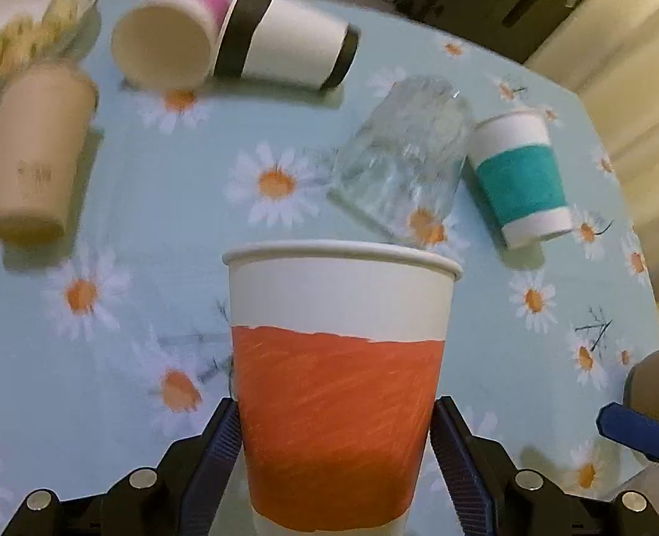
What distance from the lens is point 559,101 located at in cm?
40.8

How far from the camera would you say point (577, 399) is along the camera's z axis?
0.804 feet

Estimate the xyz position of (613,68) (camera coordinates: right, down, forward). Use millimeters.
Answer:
(774, -586, 733)

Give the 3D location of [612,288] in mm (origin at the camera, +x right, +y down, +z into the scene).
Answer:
(285, 12, 307)

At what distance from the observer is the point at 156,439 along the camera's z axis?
0.161 metres

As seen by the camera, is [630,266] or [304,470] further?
[630,266]

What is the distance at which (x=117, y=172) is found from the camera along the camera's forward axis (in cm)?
20.5

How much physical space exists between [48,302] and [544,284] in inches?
13.51

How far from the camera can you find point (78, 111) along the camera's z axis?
6.50 inches

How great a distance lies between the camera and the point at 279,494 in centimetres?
9.0

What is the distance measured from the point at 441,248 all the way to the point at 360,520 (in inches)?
7.70

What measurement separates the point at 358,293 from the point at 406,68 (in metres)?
0.309

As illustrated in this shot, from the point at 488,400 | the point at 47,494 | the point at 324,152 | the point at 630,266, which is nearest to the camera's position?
the point at 47,494

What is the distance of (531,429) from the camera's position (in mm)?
223

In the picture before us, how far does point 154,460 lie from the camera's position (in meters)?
0.156

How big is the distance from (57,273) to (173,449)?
0.150m

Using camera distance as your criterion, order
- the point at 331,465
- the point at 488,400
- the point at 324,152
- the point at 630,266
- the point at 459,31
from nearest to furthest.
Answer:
1. the point at 331,465
2. the point at 488,400
3. the point at 324,152
4. the point at 630,266
5. the point at 459,31

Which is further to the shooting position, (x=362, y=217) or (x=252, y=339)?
(x=362, y=217)

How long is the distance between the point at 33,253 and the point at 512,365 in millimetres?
314

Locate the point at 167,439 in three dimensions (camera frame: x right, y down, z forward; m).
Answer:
(-0.081, 0.083, 0.162)

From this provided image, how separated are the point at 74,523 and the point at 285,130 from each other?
0.807 feet

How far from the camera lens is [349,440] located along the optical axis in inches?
3.39

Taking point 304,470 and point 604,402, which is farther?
point 604,402
